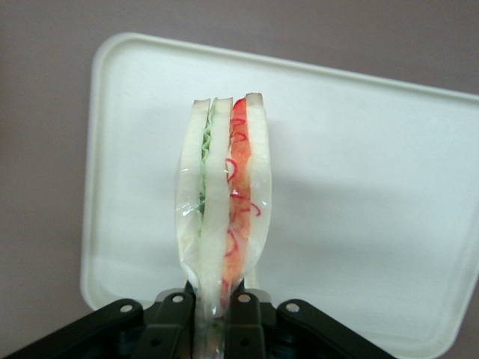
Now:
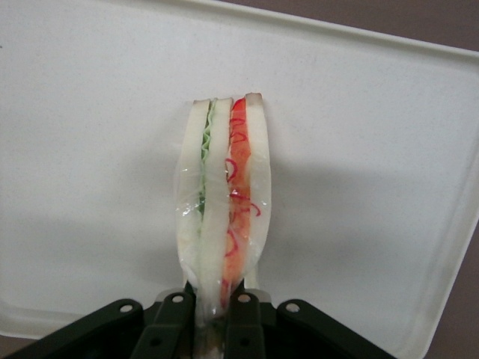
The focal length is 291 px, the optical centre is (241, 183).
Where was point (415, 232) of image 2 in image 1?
[445, 239]
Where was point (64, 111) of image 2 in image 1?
[172, 141]
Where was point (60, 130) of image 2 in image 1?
[168, 155]
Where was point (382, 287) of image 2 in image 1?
[417, 284]
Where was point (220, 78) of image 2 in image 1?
[293, 118]
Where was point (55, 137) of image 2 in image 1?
[163, 161]
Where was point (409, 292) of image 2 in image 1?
[440, 289]
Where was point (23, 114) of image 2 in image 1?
[141, 144]
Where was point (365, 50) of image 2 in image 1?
[406, 97]
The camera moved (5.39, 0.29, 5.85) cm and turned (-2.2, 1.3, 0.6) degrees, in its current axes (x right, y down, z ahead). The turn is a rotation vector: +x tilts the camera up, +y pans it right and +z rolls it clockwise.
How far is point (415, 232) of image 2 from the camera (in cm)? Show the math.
Match in image 1: (445, 239)
Lens distortion: small
Corrected for the turn = (445, 239) rotated by (2.2, -1.3, -0.6) degrees = (435, 225)
Shift in x = 435 - 415 = 20 px
Pixels from centre = 435 - 241 = 194 px
Depth = (focal length · move right - pixels from centre · move ahead) / shift = (291 · 5.39 - 194 · 5.85) / 20 = (1568.49 - 1134.9) / 20 = 433.59 / 20 = 21.7 cm
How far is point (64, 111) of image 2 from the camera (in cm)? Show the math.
Match in image 1: (172, 141)
Lens distortion: small
Corrected for the turn = (172, 141) rotated by (2.2, -1.3, -0.6) degrees = (164, 130)
Shift in x = 164 - 64 = 100 px
Pixels from centre = 164 - 241 = -77 px
Depth = (focal length · move right - pixels from centre · move ahead) / shift = (291 · 5.39 - (-77) · 5.85) / 100 = (1568.49 - (-450.45)) / 100 = 2018.94 / 100 = 20.2 cm
